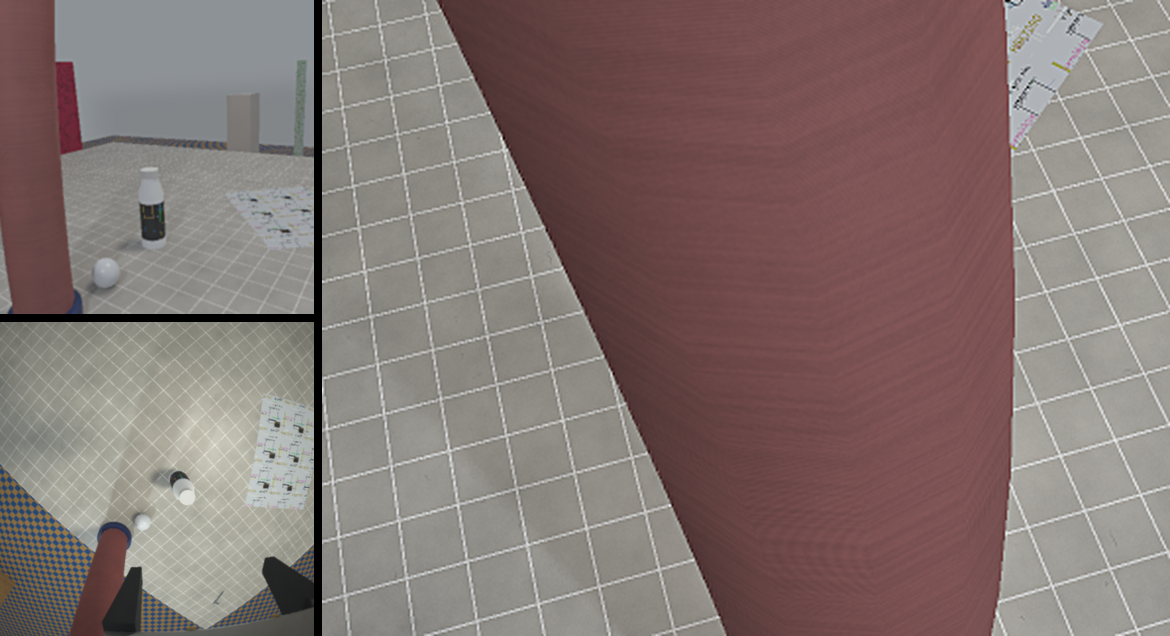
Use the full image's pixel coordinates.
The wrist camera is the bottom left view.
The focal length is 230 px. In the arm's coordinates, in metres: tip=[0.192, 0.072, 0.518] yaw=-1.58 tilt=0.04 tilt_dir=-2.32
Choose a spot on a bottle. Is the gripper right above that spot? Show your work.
Bottle: pixel (181, 487)
Where the gripper would land: (161, 453)
Gap right in the picture ≈ 0.031 m
Gap up in the picture ≈ -0.048 m
Picture right, in the arm's axes = (cos(yaw), sin(yaw)) = (cos(-1.58), sin(-1.58)) = (-0.009, -1.000)
Picture up, in the arm's axes = (-sin(yaw), cos(yaw)) = (1.000, -0.009)
Move = gap right · picture right + gap up · picture up = 0.031 · (-0.009, -1.000) + (-0.048) · (1.000, -0.009) = (-0.048, -0.031) m
New position = tip + move = (0.192, 0.072) + (-0.048, -0.031) = (0.144, 0.041) m
Distance to move = √((-0.048)² + (-0.031)²) = 0.057 m
Lined up (within 0.02 m)? 0.057 ≥ 0.02, so no
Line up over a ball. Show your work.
Ball: pixel (142, 522)
Where the gripper would land: (161, 453)
Gap right in the picture ≈ -0.051 m
Gap up in the picture ≈ -0.156 m
Picture right, in the arm's axes = (cos(yaw), sin(yaw)) = (cos(-1.58), sin(-1.58)) = (-0.009, -1.000)
Picture up, in the arm's axes = (-sin(yaw), cos(yaw)) = (1.000, -0.009)
Move = gap right · picture right + gap up · picture up = -0.051 · (-0.009, -1.000) + (-0.156) · (1.000, -0.009) = (-0.156, 0.052) m
New position = tip + move = (0.192, 0.072) + (-0.156, 0.052) = (0.036, 0.124) m
Distance to move = √((-0.156)² + 0.052²) = 0.164 m
Lined up already (within 0.02 m)? 0.164 ≥ 0.02, so no
